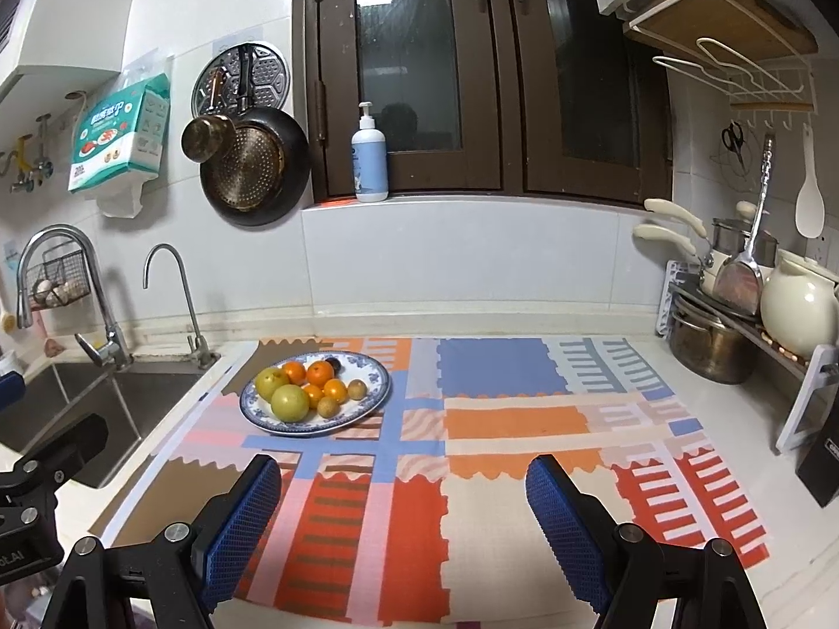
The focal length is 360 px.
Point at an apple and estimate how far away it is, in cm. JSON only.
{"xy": [289, 402], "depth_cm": 42.0}
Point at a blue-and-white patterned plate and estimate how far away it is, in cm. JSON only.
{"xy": [357, 367], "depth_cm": 55.1}
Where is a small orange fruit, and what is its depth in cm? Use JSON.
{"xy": [318, 372], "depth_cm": 49.9}
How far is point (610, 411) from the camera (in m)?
0.425
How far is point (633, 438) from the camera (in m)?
0.369
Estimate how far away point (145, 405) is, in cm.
50.5
